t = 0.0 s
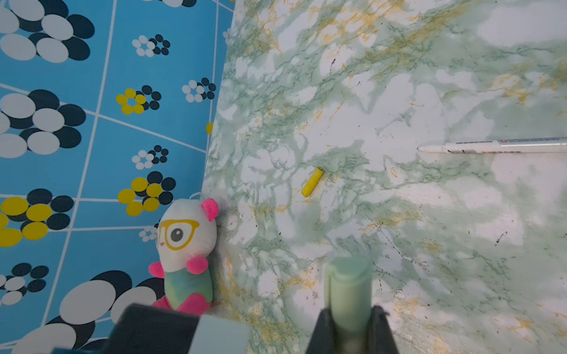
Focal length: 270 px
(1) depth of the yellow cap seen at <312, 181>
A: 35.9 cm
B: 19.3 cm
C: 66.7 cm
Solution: A
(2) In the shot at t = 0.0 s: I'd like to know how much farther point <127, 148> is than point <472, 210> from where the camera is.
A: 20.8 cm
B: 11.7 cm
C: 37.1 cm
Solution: C
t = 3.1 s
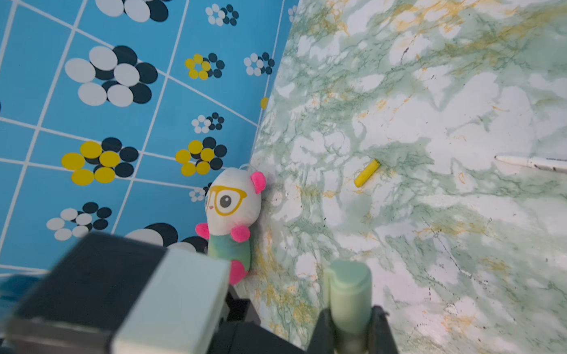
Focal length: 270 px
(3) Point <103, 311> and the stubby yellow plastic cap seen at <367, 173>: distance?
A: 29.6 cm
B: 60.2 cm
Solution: A
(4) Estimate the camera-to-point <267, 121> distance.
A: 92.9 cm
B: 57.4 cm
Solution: B
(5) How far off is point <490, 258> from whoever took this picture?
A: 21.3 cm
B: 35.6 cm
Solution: A
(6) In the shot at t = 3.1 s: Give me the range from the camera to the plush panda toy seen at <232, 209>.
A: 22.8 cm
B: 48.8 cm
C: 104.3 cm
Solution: B
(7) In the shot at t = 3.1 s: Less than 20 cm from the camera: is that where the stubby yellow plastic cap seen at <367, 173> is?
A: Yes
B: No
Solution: B
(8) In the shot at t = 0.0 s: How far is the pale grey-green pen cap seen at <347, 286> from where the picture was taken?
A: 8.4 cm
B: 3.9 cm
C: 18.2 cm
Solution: A
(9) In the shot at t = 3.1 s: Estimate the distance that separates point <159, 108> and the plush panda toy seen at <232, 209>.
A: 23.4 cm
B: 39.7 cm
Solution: A
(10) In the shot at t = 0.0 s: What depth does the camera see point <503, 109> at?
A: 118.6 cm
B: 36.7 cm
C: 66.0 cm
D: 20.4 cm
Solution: D
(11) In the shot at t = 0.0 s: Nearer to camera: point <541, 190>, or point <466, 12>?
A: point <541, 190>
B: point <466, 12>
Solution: A
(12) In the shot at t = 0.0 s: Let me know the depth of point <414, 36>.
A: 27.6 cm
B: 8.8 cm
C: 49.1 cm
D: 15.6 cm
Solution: A
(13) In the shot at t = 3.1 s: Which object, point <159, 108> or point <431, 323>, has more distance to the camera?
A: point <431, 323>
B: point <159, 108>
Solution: B
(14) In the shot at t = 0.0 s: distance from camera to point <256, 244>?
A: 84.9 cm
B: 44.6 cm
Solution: B
